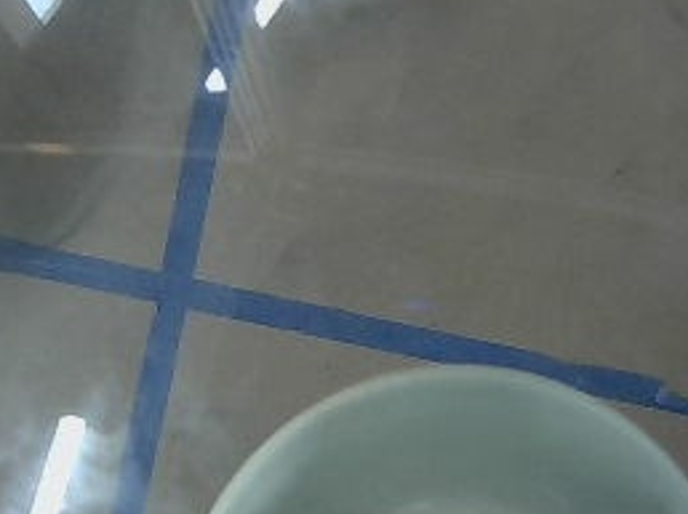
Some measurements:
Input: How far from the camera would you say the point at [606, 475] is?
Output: 16.0 centimeters.
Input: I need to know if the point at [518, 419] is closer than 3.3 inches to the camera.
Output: No.
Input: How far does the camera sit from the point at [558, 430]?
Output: 16.2 centimeters.
